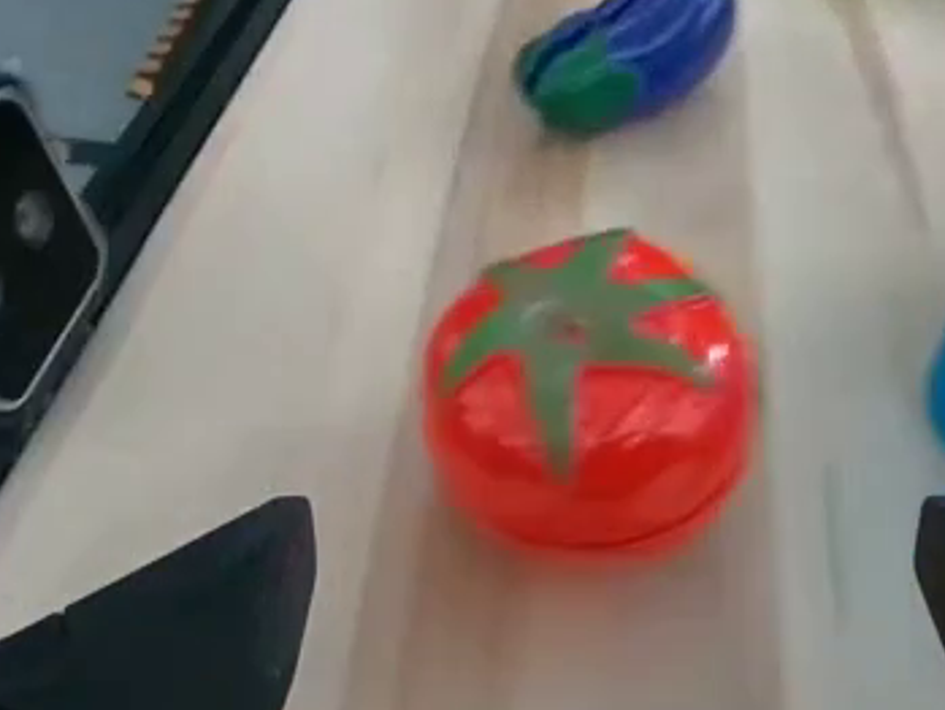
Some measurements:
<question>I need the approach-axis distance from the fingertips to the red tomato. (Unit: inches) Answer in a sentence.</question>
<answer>Only counting the approach direction, the red tomato is forward of the fingertip plane by 0.9 inches.</answer>
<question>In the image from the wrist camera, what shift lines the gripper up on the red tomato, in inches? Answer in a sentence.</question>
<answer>Aiming the tool tip at the red tomato without moving forward requires 0.2 inches to the left and 0.4 inches up.</answer>
